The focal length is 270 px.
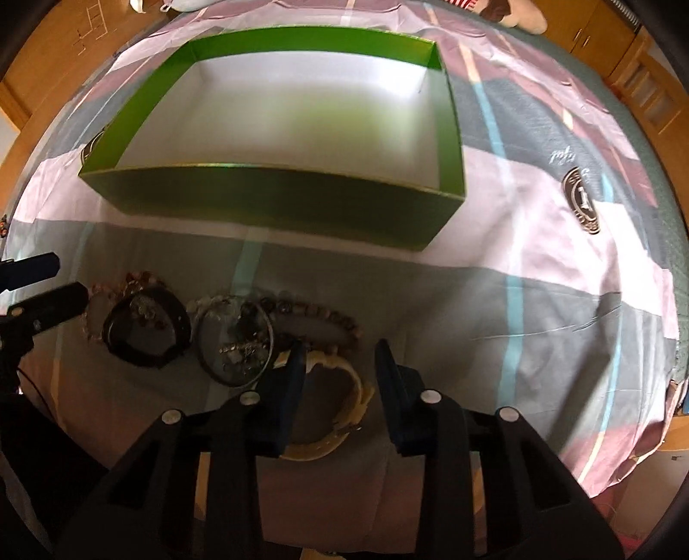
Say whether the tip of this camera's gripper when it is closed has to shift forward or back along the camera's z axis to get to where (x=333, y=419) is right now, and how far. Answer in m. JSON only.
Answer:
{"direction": "forward", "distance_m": 0.023}

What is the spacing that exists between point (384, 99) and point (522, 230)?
18.8 cm

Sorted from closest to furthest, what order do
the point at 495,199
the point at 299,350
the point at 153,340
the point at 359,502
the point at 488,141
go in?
the point at 299,350
the point at 359,502
the point at 153,340
the point at 495,199
the point at 488,141

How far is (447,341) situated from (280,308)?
0.115 metres

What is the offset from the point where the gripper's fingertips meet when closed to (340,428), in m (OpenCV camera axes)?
(-0.001, 0.049, 0.008)

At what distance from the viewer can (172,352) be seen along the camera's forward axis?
0.145m

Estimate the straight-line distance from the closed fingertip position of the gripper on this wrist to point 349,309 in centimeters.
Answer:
4.8

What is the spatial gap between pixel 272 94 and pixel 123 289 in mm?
240

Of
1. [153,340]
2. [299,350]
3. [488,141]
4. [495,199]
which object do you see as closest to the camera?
[299,350]

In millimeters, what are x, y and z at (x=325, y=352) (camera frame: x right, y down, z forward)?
(-9, 44, 162)

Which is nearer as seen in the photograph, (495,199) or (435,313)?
(435,313)

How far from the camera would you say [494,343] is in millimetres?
168

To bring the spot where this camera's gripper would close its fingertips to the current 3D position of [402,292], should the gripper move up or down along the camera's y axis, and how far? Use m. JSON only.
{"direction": "up", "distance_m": 0.029}

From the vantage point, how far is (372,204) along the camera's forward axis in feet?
0.443

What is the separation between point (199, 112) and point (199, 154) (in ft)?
0.239

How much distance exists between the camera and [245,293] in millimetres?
174

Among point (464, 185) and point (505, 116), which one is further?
point (505, 116)

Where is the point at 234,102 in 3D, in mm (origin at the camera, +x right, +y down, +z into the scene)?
(-114, -192, 222)

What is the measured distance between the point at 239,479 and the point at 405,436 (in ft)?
0.157

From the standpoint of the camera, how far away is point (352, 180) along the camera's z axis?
0.117 m

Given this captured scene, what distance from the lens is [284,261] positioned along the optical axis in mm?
180

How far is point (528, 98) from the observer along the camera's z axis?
212 millimetres

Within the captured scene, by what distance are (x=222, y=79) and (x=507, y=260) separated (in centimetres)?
36.8

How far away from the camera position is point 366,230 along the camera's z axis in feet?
0.546

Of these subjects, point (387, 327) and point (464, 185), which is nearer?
point (464, 185)

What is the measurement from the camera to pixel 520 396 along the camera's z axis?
0.158 metres

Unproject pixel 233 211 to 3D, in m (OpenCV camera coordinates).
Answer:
(-0.072, -0.047, 0.165)
